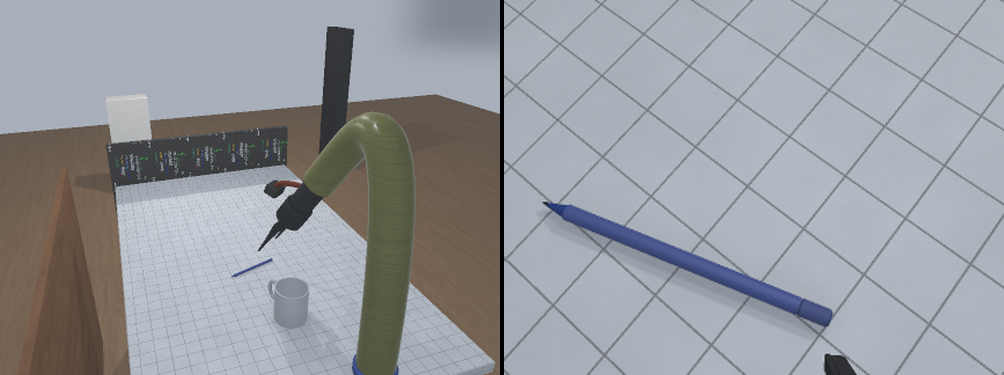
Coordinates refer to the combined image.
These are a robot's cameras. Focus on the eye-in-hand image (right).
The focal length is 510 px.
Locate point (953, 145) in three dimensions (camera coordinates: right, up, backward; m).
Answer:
(0.094, 0.020, -0.251)

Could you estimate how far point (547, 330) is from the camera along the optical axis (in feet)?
0.733

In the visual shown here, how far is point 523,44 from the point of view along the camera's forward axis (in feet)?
0.887

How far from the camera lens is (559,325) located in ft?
0.735

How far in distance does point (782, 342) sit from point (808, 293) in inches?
0.93

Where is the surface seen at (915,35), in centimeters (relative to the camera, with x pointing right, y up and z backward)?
(8.3, 7.9, -27.0)

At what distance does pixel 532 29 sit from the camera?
0.897 feet

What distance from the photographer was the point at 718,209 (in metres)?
0.241

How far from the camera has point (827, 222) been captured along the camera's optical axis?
239 millimetres

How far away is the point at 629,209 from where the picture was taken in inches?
9.49

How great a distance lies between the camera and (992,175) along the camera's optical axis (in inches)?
9.69

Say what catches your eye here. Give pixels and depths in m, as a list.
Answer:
- pen (694, 264): 0.225 m
